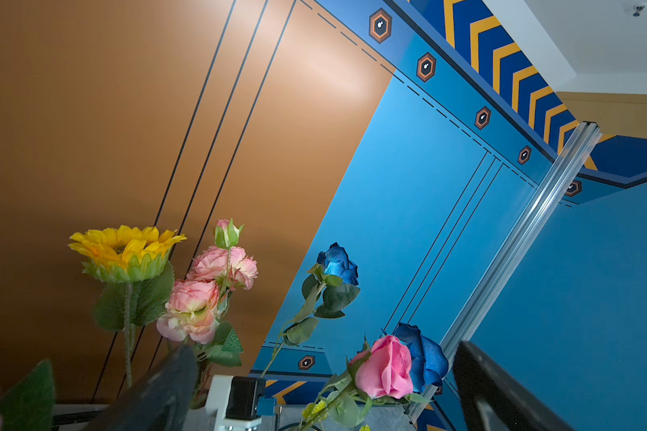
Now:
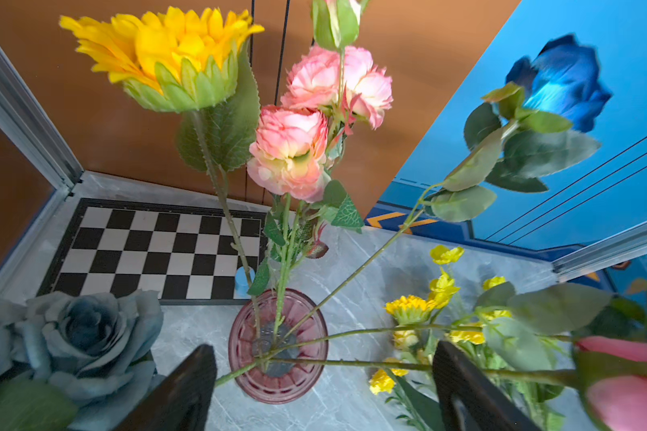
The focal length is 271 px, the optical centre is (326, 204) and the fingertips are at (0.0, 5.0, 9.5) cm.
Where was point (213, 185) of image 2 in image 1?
[125, 341]
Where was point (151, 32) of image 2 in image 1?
[136, 239]
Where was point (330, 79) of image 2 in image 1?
[222, 262]
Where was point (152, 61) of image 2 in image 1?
[131, 254]
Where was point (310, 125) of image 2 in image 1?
[208, 288]
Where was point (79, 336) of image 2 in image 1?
out of view
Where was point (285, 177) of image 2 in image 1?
[189, 323]
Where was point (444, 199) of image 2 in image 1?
[294, 329]
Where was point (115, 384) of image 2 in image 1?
out of view
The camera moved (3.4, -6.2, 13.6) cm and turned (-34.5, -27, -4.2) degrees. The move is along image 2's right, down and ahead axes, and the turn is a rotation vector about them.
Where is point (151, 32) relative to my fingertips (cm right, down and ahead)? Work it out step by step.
In image 1: (136, 239)
Lens distortion: small
With the camera's turn undone = (136, 239) rotated by (34.5, 27, 4.2) degrees = (284, 63)
Disparity in x = 284 − 151 = 133 px
Pixels from centre = 284 − 326 = -42 px
Depth = (focal length × move right − pixels from centre × move ahead) ÷ disparity = (271 × 3.4 − (-42) × 13.6) ÷ 133 = (921.4 − (-571.2)) ÷ 133 = 1492.6 ÷ 133 = 11.2 cm
Right of the camera ≈ -7.2 cm
Down from the camera ≈ -6.7 cm
Offset = (right, down, depth) − fingertips = (-7.2, -6.7, 11.2) − (0.0, 5.0, 9.5) = (-7.2, -11.7, 1.7) cm
Is that point where the fingertips would close? no
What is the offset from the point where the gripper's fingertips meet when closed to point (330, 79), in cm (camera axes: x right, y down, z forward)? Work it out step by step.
In image 1: (222, 262)
Lens distortion: small
With the camera's turn undone = (222, 262) rotated by (34.5, 27, 4.2) degrees = (359, 87)
Disparity in x = 359 − 330 = 29 px
Pixels from centre = 359 − 326 = 33 px
Depth = (focal length × move right − pixels from centre × move ahead) ÷ disparity = (271 × 3.4 − 33 × 13.6) ÷ 29 = (921.4 − 448.8) ÷ 29 = 472.6 ÷ 29 = 16.3 cm
Right of the camera ≈ 0.3 cm
Down from the camera ≈ -7.0 cm
Offset = (right, down, depth) − fingertips = (0.3, -7.0, 16.3) − (0.0, 5.0, 9.5) = (0.3, -12.0, 6.8) cm
Is that point where the fingertips would close? no
